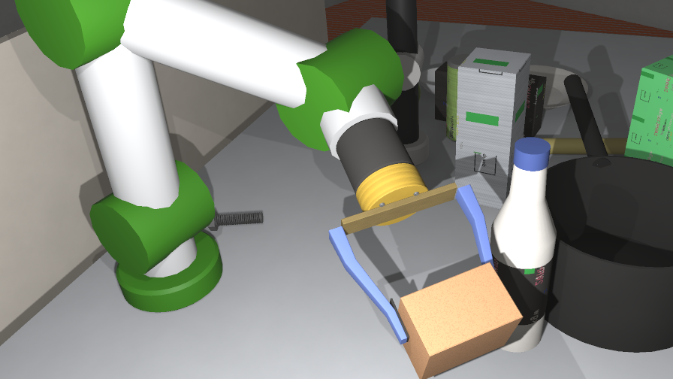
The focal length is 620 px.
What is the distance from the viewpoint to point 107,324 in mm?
729

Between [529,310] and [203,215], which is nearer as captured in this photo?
[529,310]

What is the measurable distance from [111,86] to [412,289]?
0.401m

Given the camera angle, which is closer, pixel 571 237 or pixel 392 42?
pixel 571 237

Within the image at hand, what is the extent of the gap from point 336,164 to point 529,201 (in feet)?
1.523

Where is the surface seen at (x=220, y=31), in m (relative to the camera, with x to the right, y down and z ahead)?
(-0.109, -0.149, 0.582)

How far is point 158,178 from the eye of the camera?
66.8cm

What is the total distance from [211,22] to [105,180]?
20.28 inches

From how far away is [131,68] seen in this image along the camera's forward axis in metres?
0.593

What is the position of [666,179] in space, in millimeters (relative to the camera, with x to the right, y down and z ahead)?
(376, -12, 705)

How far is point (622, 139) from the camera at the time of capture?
0.922m

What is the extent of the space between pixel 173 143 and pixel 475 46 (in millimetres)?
666

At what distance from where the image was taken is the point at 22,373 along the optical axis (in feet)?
2.222

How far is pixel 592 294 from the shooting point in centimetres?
60.7

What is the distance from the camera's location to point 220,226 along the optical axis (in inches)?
34.25

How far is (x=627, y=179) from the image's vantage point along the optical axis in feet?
2.404
